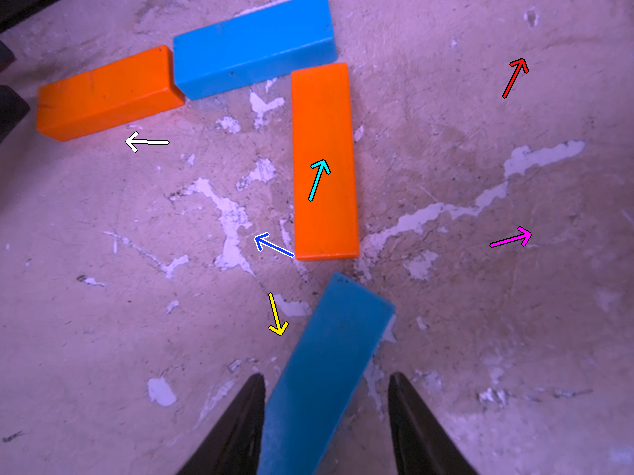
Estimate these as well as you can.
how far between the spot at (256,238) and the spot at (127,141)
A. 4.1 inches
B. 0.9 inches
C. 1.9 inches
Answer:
A
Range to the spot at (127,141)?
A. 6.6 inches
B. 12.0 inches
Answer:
A
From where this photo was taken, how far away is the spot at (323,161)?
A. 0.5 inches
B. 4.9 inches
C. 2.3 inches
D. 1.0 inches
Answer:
B
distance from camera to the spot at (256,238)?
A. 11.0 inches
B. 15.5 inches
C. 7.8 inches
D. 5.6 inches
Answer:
D
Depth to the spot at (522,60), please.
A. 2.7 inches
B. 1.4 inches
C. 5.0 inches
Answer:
C
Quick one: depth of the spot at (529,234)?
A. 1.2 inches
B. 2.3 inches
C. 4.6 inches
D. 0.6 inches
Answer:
C
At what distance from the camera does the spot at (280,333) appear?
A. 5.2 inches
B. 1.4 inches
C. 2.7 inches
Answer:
A
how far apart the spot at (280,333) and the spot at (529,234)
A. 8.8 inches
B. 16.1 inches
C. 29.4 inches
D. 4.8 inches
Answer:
D
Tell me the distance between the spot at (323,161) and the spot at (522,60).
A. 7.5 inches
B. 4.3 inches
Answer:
B
